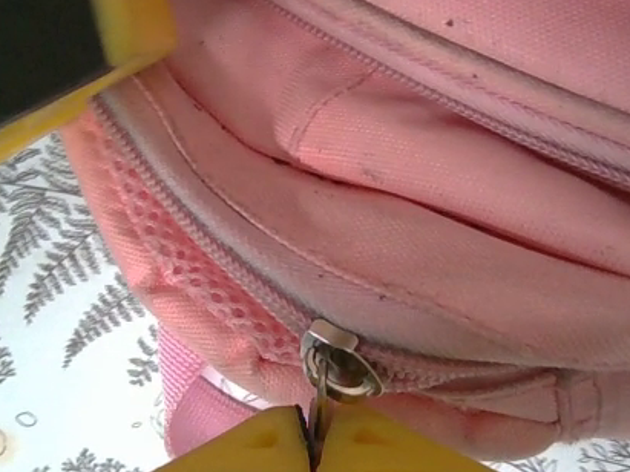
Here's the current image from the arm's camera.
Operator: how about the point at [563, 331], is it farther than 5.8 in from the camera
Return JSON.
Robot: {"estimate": false}
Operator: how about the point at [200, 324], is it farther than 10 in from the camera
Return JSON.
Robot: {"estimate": false}
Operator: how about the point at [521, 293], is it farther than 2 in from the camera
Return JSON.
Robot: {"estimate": true}
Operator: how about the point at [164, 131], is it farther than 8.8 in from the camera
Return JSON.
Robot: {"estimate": false}
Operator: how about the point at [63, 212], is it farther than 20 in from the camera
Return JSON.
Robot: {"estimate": false}
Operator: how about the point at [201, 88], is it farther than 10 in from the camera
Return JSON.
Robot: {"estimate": false}
